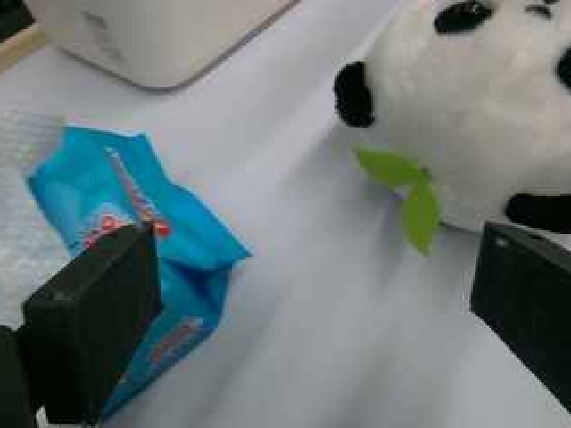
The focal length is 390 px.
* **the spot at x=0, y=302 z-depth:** 13.2 centimeters.
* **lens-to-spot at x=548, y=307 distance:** 7.8 centimeters.
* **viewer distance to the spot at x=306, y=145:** 25.8 centimeters.
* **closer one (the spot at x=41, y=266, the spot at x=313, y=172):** The spot at x=41, y=266.
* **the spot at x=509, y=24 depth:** 14.4 centimeters.
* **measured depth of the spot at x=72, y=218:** 14.9 centimeters.
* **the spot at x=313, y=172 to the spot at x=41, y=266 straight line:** 15.8 centimeters.
